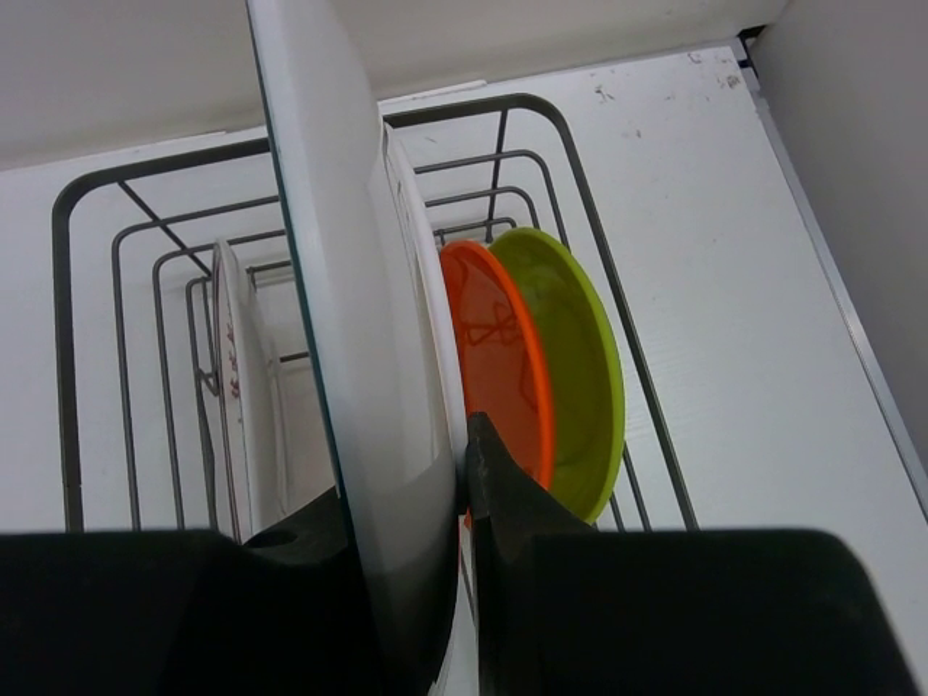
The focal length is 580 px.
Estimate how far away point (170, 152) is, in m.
0.401
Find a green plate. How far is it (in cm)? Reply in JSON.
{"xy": [577, 341], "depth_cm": 24.8}
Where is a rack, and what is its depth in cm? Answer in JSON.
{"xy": [121, 177], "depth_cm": 27.2}
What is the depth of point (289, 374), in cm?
35.7
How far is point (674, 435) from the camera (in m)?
0.358
